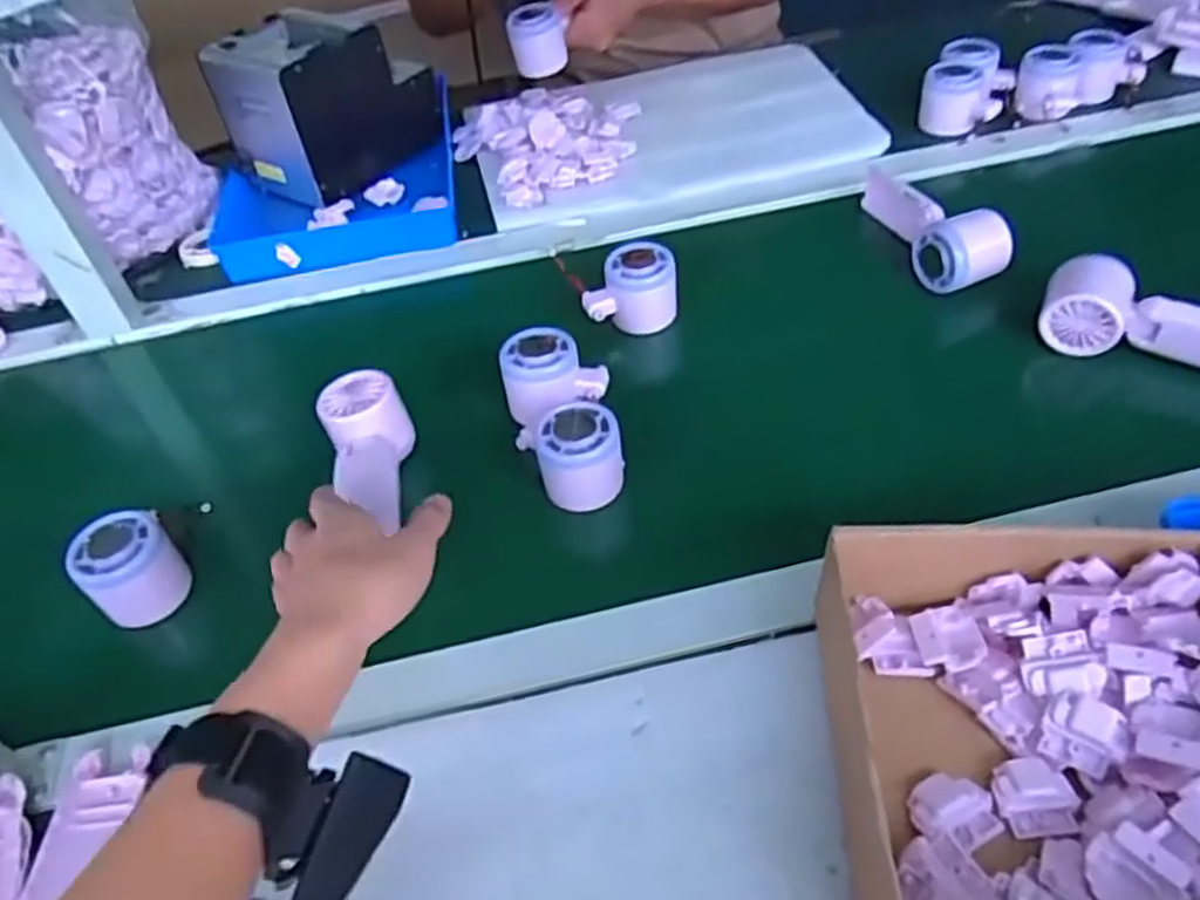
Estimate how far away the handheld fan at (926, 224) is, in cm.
74.8
